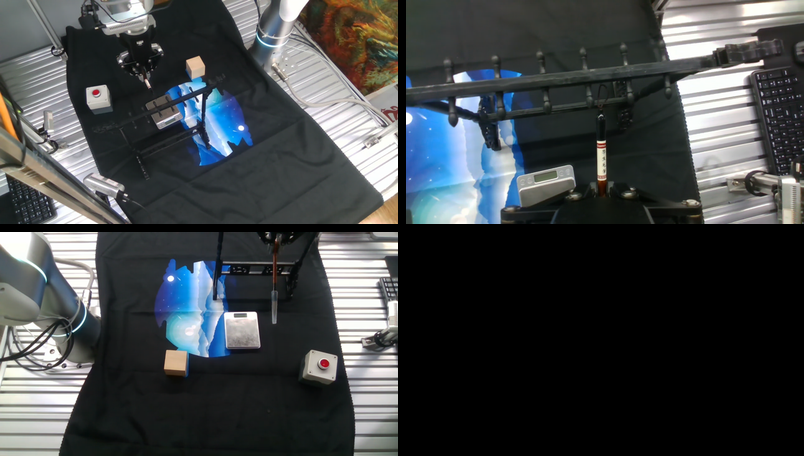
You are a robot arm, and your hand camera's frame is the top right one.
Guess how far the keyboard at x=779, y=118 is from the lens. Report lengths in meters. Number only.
0.620

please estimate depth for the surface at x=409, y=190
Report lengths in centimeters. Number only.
50.4

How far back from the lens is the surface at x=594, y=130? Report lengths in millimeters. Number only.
571

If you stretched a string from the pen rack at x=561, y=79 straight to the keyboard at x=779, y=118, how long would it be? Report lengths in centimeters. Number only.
57.3

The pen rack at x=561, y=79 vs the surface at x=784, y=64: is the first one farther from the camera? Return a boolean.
false

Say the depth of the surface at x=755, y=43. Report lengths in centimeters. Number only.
22.9

